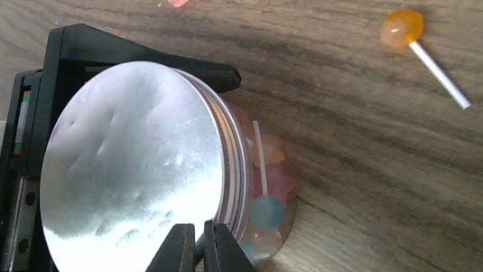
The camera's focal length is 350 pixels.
Prompt: Splitting the image down the middle and listing items per half, on which half's list, left or right, does the lid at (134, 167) not appear?
Response: right

Prompt: Which side edge of the image, left or right, would the lid reach if pushed sideways along the longest route out?
Response: right

